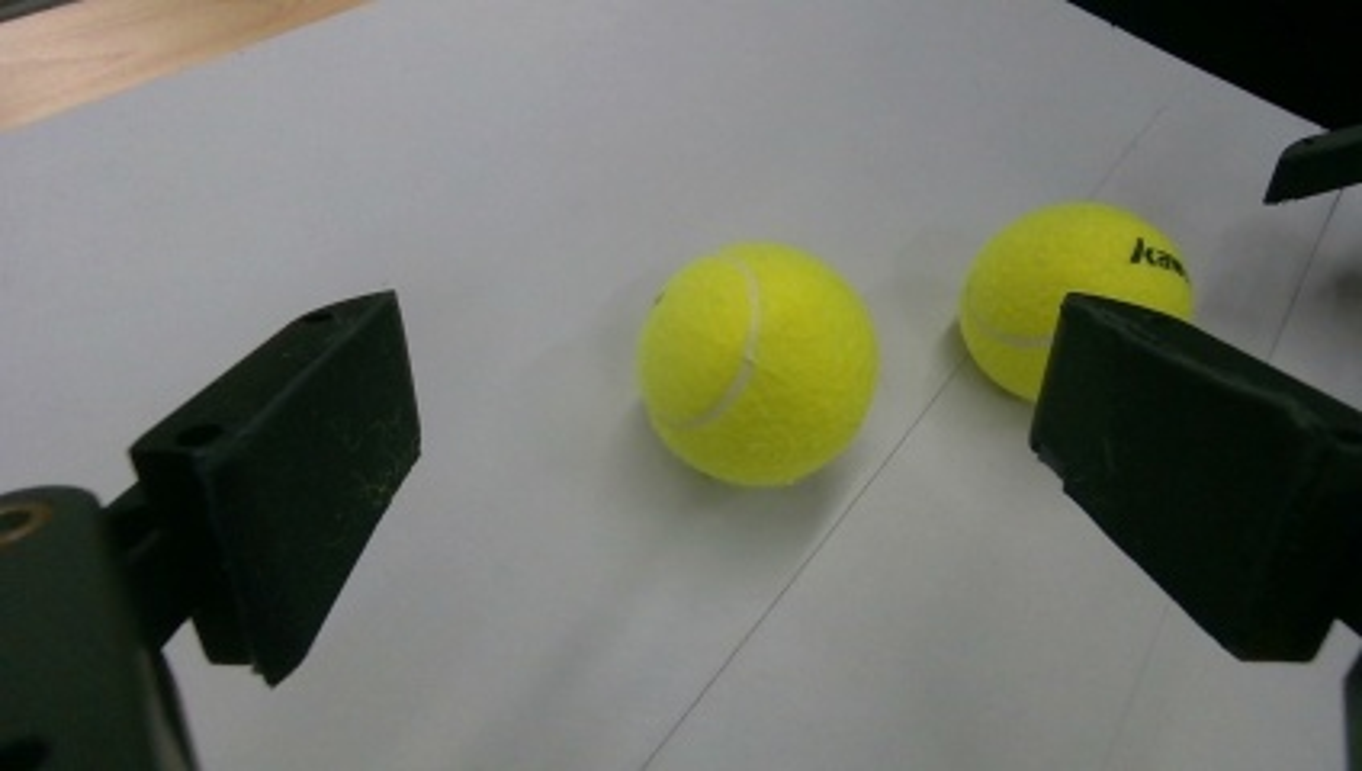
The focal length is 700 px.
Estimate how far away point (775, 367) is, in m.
0.165
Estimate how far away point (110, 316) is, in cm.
21.1
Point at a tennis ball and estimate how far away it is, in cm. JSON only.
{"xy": [759, 354], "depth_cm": 16.5}
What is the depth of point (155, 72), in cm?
30.3
